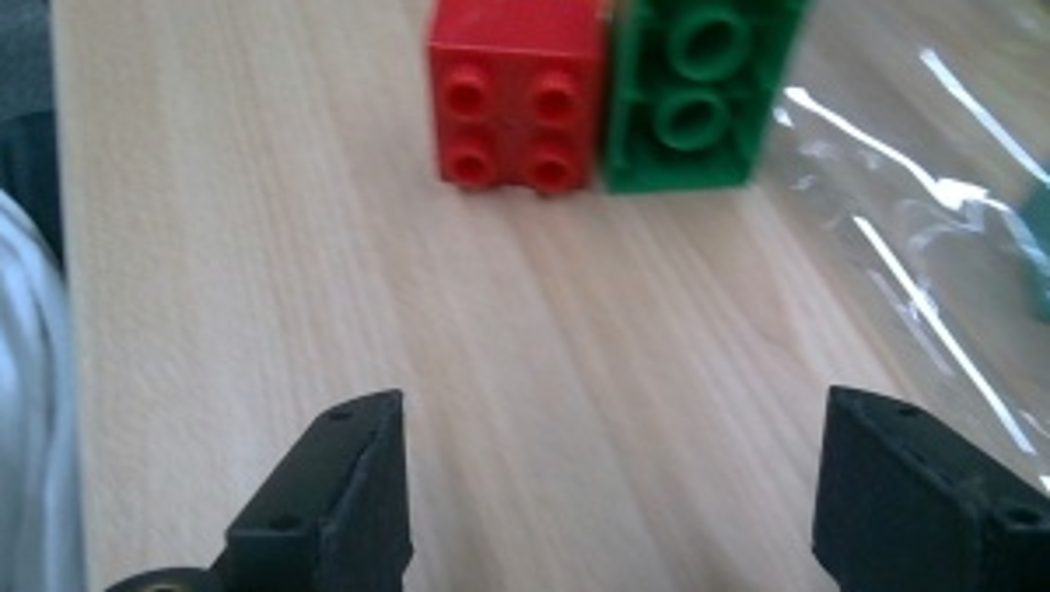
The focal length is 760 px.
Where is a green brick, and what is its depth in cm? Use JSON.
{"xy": [705, 22], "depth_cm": 13.1}
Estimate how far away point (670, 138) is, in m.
0.148
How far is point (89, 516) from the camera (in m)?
0.119
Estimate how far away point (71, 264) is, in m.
0.145
